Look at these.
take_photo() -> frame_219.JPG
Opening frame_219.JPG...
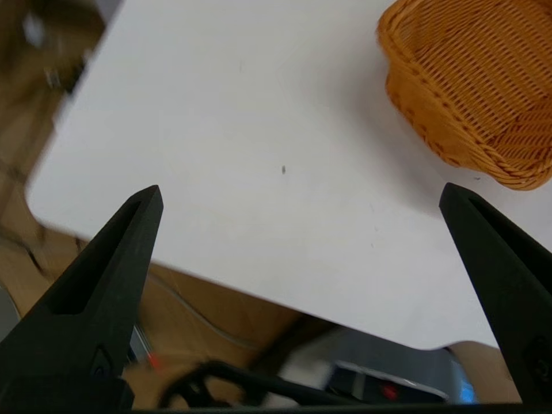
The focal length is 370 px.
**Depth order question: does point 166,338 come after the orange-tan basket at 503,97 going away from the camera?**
Yes

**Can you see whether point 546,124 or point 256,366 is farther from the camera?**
point 256,366

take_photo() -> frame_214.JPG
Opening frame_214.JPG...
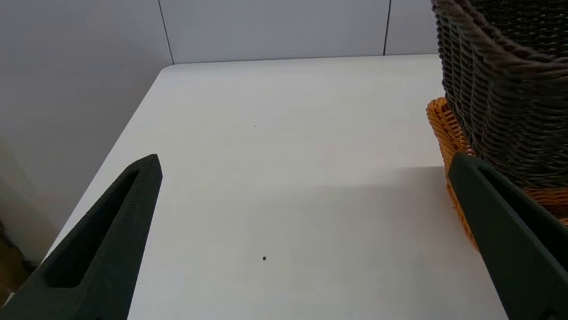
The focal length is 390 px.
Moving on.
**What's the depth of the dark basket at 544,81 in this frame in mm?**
223

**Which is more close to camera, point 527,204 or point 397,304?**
point 527,204

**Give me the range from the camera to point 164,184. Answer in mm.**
457

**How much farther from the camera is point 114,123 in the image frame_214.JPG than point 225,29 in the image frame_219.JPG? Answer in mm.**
439

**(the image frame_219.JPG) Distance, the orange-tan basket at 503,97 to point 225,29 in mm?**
314

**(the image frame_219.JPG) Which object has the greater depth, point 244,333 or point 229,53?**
point 244,333

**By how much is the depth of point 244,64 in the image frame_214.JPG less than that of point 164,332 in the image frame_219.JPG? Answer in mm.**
292

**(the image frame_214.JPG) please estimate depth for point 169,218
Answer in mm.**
410

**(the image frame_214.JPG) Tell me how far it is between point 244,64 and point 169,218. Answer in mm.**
416

